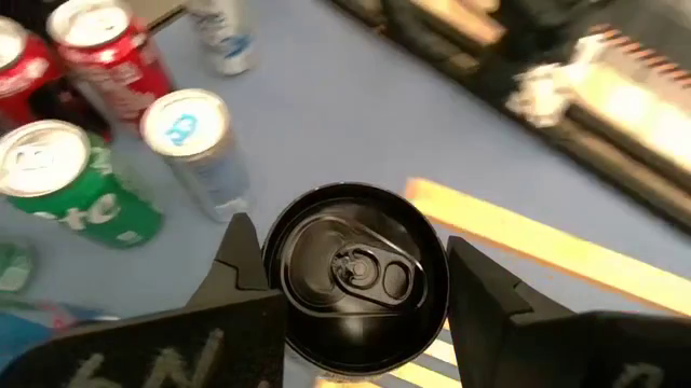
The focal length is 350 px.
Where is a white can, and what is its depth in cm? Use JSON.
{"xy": [227, 50], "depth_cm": 38.1}
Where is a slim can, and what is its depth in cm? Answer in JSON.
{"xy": [106, 47], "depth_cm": 27.6}
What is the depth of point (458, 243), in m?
0.103
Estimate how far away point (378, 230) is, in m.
0.112
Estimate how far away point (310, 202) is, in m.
0.109
